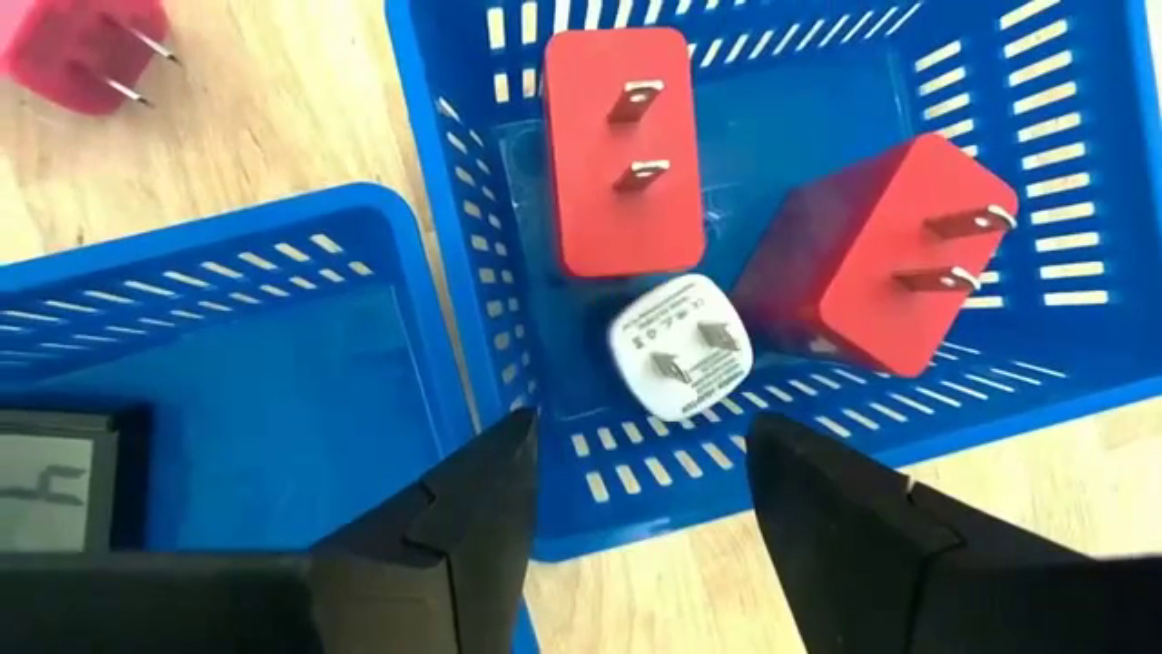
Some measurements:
I'm wondering whether the small white plug at pixel (678, 346) is less wide than 0.7 inches. Write 1 for yes and 0 for no.
0
Please give distance of the small white plug at pixel (678, 346) from the display at pixel (44, 482). [inches] Digits only.
6.2
How far away from the viewer does the display at pixel (44, 482) sit (inches)? Digits only.
5.6
